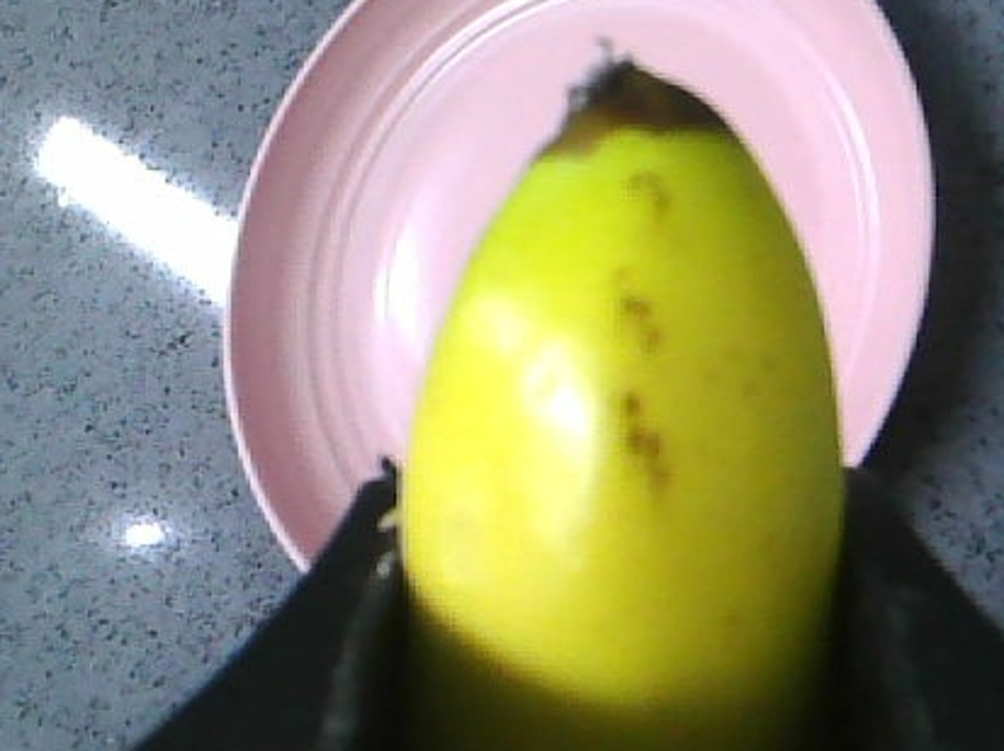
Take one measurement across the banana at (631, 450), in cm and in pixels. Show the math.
True span ~ 3.2 cm
Edges: (409, 450), (837, 450)
Span in the image = 837 - 409 = 428 px
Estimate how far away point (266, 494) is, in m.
0.307
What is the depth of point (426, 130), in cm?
33.9
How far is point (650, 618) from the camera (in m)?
0.077
